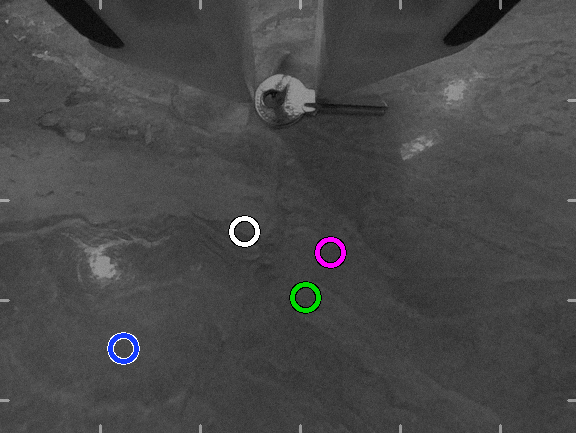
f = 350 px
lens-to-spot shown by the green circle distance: 70 mm.
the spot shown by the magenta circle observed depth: 74 mm.
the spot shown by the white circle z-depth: 78 mm.
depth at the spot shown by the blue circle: 69 mm.
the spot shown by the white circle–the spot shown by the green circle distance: 20 mm.
